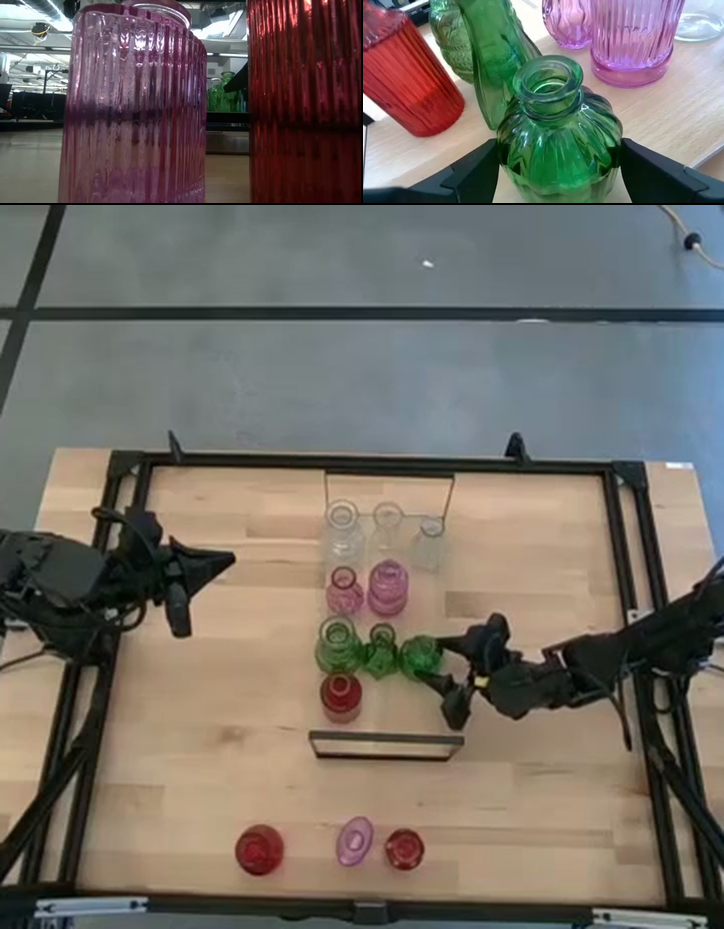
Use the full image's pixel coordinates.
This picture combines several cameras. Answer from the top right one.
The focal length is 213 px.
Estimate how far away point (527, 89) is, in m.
0.09
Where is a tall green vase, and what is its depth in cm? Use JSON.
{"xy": [493, 59], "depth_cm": 12.5}
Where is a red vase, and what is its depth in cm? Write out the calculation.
Pixel: (394, 72)
Edges: (364, 93), (417, 30)
Apparent size = √((417 - 364)² + (93 - 30)²) = 82 px
Real size ≈ 5.7 cm
Distance from the camera = focal length × real size / apparent size = 213 × 5.7 / 82 = 14.8 cm
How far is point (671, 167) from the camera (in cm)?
7.6
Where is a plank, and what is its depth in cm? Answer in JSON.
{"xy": [695, 112], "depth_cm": 15.0}
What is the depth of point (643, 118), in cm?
15.6
